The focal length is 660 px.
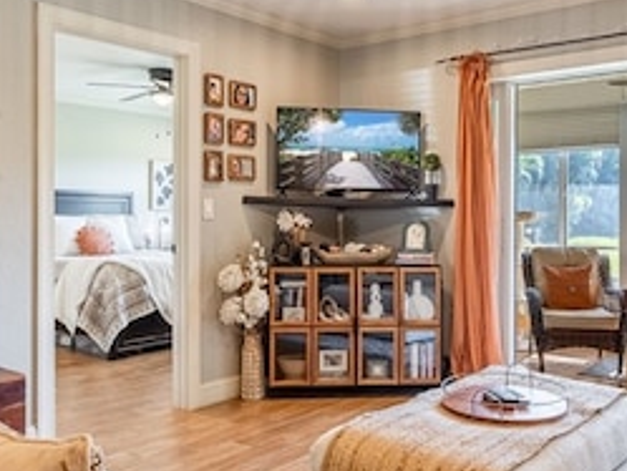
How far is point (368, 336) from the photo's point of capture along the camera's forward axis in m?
4.36

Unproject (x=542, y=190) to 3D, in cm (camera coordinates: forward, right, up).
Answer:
(671, 242, 48)

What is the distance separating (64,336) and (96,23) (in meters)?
3.42

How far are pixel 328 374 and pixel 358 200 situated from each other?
1172 millimetres

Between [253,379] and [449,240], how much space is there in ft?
5.33

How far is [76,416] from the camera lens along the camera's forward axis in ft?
12.9

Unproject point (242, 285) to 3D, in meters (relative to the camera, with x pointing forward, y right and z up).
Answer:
(4.31, -0.43, -0.32)

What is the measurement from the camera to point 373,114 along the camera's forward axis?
456 cm

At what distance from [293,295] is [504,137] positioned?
178cm

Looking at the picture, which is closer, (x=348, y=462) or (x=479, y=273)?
(x=348, y=462)

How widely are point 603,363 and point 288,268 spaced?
261cm

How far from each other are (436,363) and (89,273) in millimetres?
2944

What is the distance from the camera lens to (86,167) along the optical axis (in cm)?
730

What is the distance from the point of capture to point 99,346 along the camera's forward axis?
548 cm

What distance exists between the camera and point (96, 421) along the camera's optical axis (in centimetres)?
384

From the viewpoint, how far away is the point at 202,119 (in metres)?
4.14

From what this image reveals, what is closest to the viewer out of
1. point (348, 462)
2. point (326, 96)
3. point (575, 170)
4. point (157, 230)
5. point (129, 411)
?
point (348, 462)

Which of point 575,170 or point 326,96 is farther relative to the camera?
point 575,170

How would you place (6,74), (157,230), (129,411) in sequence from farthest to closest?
(157,230) > (129,411) > (6,74)

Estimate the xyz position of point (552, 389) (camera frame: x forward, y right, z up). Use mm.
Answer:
(2355, 879, -555)

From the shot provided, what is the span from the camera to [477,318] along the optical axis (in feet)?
14.2

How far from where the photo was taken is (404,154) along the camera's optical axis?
4.56 m

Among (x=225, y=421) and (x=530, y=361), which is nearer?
(x=225, y=421)
